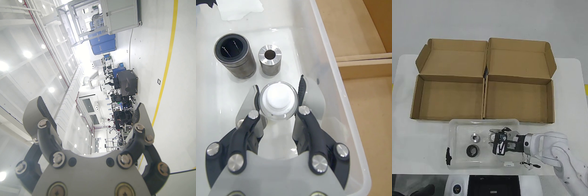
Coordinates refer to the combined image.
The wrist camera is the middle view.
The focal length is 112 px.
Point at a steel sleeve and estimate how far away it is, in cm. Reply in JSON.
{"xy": [269, 60], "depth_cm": 18.3}
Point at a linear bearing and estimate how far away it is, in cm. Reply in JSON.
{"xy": [235, 59], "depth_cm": 16.0}
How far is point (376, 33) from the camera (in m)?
0.266
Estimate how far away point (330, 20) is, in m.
0.269
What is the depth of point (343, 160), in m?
0.063
